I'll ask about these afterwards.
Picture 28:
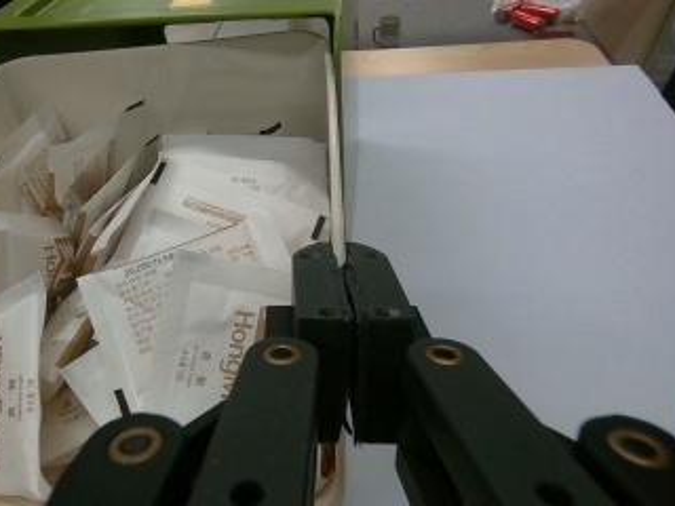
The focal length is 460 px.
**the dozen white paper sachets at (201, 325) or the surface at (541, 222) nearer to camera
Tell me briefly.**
Pretty sure it's the dozen white paper sachets at (201, 325).

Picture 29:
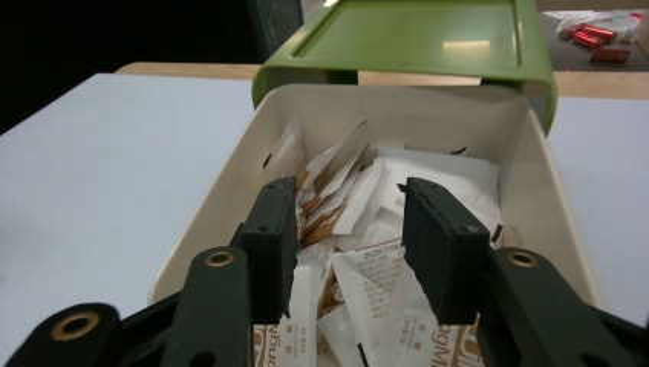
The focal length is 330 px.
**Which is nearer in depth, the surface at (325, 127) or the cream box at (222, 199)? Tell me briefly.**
Should be the cream box at (222, 199).

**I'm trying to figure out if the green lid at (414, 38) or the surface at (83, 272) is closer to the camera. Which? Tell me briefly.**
The green lid at (414, 38) is closer to the camera.

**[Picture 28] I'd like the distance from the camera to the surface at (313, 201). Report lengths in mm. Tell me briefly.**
The depth is 180 mm.

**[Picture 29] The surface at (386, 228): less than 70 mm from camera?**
No.

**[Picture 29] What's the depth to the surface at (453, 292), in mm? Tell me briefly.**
Roughly 74 mm.

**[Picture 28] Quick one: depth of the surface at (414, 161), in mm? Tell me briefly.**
Depth: 304 mm.

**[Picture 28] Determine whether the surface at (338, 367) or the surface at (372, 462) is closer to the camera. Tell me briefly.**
It looks like the surface at (338, 367) is nearer.

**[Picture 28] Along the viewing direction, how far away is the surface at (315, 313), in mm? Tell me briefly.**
That's 80 mm.

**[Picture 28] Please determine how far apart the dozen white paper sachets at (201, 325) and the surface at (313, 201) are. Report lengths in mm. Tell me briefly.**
Best guess: 67 mm.

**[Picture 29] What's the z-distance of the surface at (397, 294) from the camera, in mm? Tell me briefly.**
The depth is 142 mm.

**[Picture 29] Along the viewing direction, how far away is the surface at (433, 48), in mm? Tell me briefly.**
Somewhere near 180 mm.

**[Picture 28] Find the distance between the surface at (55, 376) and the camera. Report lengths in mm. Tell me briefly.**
It's about 134 mm away.

